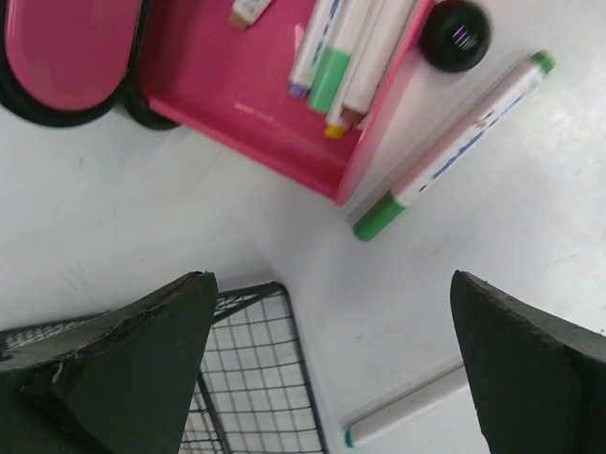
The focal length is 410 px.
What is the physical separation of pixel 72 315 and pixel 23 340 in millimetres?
55

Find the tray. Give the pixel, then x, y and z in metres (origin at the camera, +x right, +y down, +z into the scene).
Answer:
[240, 95], at (-0.033, -0.072, 0.228)

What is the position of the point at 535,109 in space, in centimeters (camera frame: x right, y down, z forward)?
(10.8, -5.5, 18.2)

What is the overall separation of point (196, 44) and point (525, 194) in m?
0.190

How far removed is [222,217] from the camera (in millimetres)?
264

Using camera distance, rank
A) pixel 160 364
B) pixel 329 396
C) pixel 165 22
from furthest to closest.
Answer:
pixel 329 396 > pixel 165 22 > pixel 160 364

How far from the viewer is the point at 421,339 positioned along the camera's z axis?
22.7 centimetres

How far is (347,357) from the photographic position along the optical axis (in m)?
0.249

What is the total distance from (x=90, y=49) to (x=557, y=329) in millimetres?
184

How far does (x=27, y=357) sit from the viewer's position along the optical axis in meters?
0.076

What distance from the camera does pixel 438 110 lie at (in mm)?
200

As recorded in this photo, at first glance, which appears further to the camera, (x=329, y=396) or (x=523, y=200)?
(x=329, y=396)

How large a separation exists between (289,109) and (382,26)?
0.214ft

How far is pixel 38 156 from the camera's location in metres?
0.317

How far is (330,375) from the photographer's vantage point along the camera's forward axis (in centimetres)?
25.7

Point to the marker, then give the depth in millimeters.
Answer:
(454, 142), 190 millimeters

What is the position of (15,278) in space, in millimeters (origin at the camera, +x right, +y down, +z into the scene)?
(-238, 43, 357)

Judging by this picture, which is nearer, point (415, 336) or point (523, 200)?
point (523, 200)

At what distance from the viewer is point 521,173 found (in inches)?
7.48
